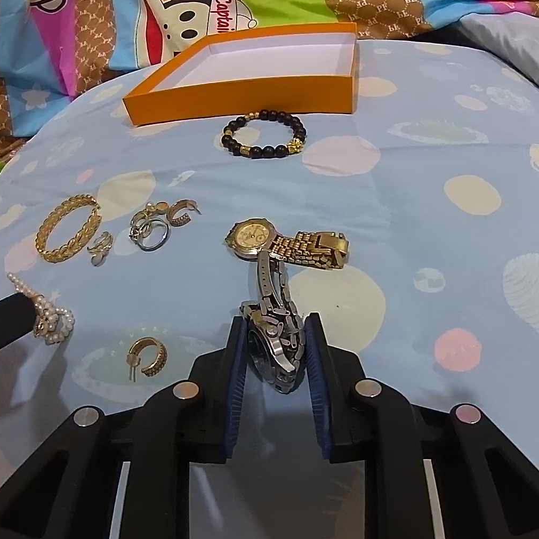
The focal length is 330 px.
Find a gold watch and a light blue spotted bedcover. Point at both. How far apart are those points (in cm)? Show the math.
Gold watch: pixel (314, 249), depth ~ 14.5 cm
Light blue spotted bedcover: pixel (507, 278), depth ~ 12.5 cm
Difference in the image plane ~ 9.0 cm
Depth difference = 14.5 - 12.5 = 2.0 cm
Distance = sqrt(difference in the image plane**2 + depth difference**2) = sqrt(9.0**2 + 2.0**2) = 9.2 cm
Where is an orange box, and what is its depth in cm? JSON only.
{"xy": [296, 69], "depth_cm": 31.6}
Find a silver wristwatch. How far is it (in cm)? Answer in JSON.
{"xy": [275, 326], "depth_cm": 11.6}
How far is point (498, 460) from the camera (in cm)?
4.7
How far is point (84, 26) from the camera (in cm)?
48.5
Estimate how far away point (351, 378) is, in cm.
8.2
